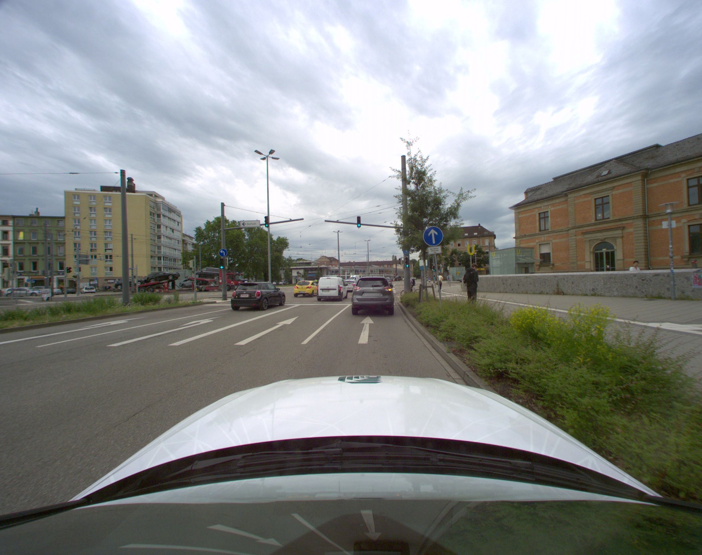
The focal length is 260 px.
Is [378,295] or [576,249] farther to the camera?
[576,249]

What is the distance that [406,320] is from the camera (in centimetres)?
974

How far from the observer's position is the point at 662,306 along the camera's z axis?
31.4 ft

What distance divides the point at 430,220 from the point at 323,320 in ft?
19.8

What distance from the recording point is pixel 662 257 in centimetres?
2461

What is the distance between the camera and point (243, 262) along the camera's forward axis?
7806 cm

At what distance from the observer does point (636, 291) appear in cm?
1285

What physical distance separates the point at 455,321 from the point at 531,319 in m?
2.38

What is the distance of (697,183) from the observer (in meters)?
22.7

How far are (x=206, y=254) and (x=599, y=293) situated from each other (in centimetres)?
7684

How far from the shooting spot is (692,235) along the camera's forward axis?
26.2 metres

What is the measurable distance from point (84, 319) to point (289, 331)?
8256 mm

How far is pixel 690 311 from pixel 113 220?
8632 centimetres

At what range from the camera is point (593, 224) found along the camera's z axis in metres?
28.6

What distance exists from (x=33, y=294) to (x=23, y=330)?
47.0 meters

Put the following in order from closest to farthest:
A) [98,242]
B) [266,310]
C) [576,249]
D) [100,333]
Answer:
1. [100,333]
2. [266,310]
3. [576,249]
4. [98,242]

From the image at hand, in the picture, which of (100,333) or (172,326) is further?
(172,326)

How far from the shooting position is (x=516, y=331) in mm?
3724

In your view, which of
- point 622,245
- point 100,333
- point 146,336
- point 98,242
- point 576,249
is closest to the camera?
point 146,336

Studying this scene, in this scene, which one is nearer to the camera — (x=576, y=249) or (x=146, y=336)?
(x=146, y=336)

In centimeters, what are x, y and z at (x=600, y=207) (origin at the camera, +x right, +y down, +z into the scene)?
(3045, -838, 3270)

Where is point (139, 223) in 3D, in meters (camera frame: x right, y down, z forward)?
(-51.19, -12.17, 62.10)

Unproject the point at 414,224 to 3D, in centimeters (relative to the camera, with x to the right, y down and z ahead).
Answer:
(246, -213, 1109)
